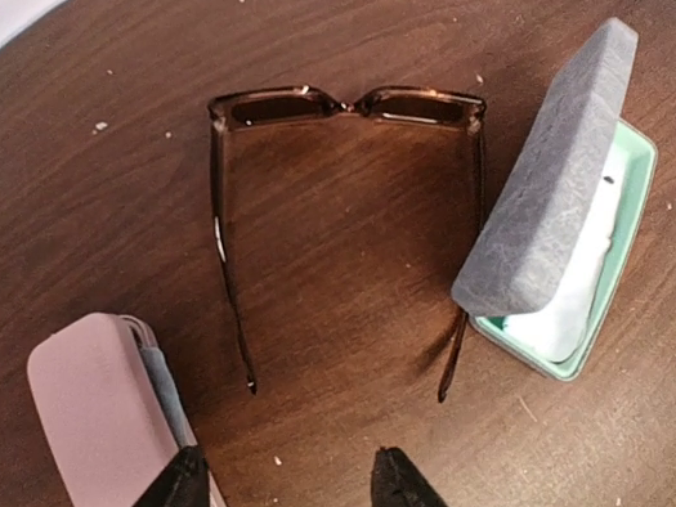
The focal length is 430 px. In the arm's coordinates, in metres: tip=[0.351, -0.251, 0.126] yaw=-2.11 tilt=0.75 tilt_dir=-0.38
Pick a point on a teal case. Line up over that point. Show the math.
Teal case: at (636, 148)
Where the gripper would land: (323, 422)
Offset right in the picture ≈ 0.203 m
Offset up in the picture ≈ 0.144 m
Picture right, in the arm's axes = (cos(yaw), sin(yaw)) = (cos(-2.11), sin(-2.11)) = (-0.513, -0.858)
Picture up, in the arm's axes = (-sin(yaw), cos(yaw)) = (0.858, -0.513)
Move = offset right × picture right + offset up × picture up = 0.203 × (-0.513, -0.858) + 0.144 × (0.858, -0.513) = (0.019, -0.248) m
New position = tip + move = (0.351, -0.251) + (0.019, -0.248) = (0.370, -0.499) m
Length of the move = √(0.019² + (-0.248)²) = 0.249 m
Lined up before the move (within 0.02 m)? 0.249 ≥ 0.02, so no
